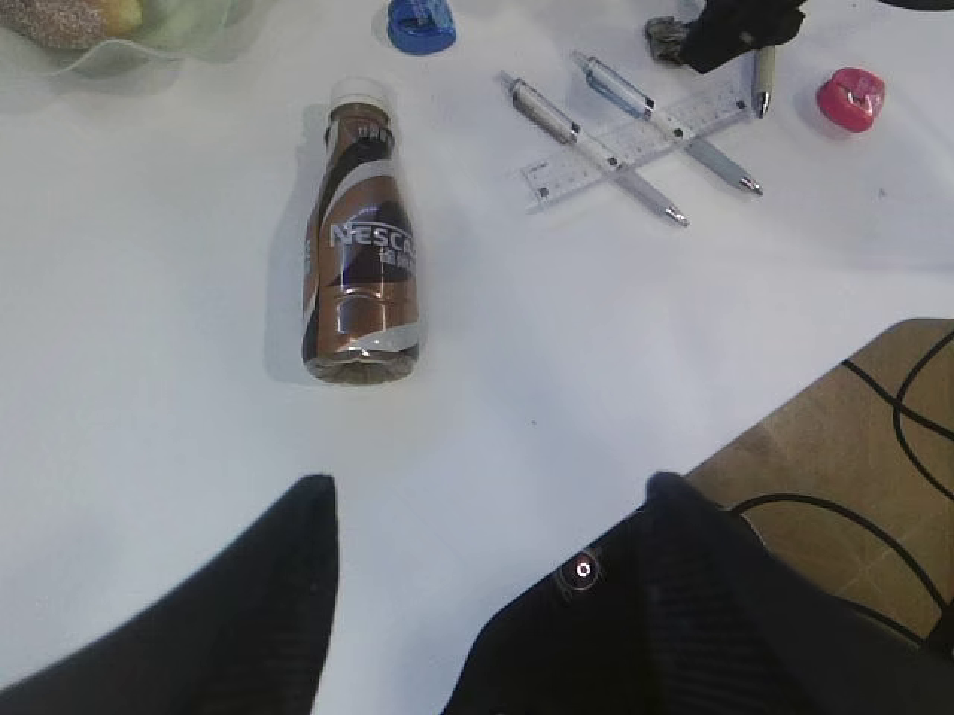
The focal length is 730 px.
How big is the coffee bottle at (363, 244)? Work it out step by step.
True span: about 16.7 cm
Endpoints: (360, 383), (367, 80)
Apparent span = sqrt((367 - 360)^2 + (383 - 80)^2) = 303 px
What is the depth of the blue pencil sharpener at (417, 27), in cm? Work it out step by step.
True span: about 4.0 cm
Endpoints: (388, 27), (453, 27)
Apparent span = 453 - 388 = 65 px
Depth = focal length * true span / apparent span = 730 * 4.0 / 65 = 44.9 cm
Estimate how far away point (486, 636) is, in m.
0.37
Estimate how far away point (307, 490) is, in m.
0.11
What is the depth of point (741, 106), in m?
0.48
